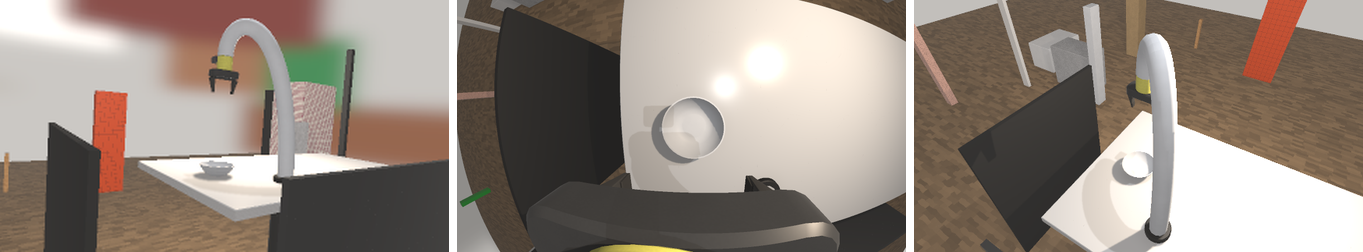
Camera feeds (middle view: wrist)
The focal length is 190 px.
the bowl forward separation from the jaw tips along the tool axis (mm): 307
